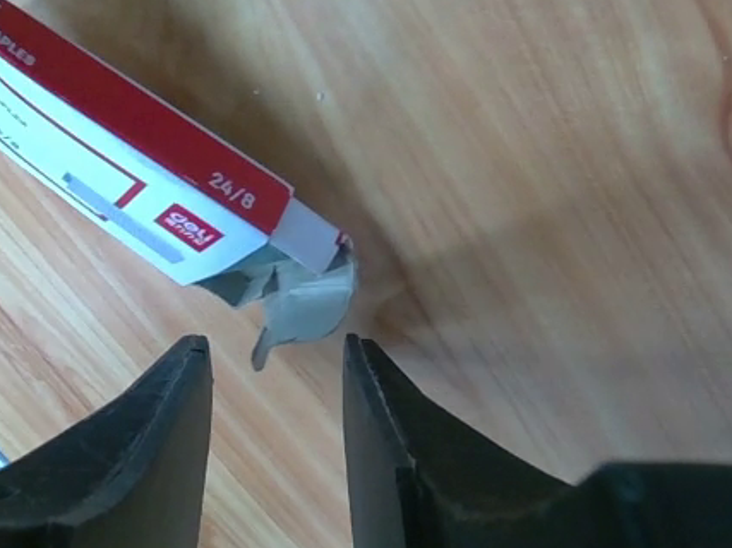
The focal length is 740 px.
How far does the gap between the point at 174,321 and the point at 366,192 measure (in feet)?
0.220

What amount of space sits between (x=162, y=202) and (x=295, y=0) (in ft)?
0.127

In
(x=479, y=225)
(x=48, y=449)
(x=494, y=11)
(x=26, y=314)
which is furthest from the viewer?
(x=26, y=314)

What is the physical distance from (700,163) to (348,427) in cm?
6.9

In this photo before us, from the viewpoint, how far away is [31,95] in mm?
103

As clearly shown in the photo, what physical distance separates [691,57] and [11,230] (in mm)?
153

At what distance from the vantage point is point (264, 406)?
17.9 cm

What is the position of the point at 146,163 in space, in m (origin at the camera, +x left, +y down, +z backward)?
(0.034, -0.017, -0.110)

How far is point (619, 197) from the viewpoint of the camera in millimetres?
117

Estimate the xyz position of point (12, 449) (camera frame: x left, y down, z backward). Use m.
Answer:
(0.125, 0.063, -0.248)

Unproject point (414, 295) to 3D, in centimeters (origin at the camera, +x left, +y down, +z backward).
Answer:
(-0.9, 0.4, -14.2)

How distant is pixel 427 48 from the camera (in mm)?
114

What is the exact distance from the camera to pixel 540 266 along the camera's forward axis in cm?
12.9

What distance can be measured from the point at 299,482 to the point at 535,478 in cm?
12.2

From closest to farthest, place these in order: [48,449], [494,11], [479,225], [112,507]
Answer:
[112,507]
[48,449]
[494,11]
[479,225]

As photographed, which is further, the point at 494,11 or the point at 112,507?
the point at 494,11

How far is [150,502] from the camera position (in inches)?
3.19

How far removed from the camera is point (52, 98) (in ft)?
0.333

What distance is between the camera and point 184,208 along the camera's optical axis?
116mm

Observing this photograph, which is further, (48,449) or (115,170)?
(115,170)

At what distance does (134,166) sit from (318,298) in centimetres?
4.1

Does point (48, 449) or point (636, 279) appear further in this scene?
point (636, 279)

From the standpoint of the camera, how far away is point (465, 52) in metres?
0.112
